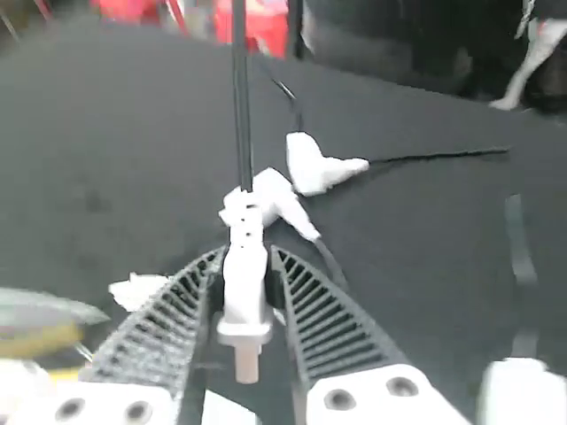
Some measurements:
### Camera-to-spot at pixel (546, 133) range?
The spot at pixel (546, 133) appears at a camera distance of 13.9 inches.

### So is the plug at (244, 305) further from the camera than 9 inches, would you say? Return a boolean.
False

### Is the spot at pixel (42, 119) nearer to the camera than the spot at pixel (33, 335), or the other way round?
Looking at the spot at pixel (33, 335) and the spot at pixel (42, 119), the camera sits closer to the spot at pixel (33, 335).

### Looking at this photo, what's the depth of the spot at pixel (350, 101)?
Along the camera's viewing axis, the spot at pixel (350, 101) is 16.2 inches out.

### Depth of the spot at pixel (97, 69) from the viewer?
The range from the camera to the spot at pixel (97, 69) is 19.9 inches.

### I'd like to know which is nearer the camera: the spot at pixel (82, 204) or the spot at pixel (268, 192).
Comparing the spot at pixel (82, 204) with the spot at pixel (268, 192), the nearer to the camera is the spot at pixel (268, 192).

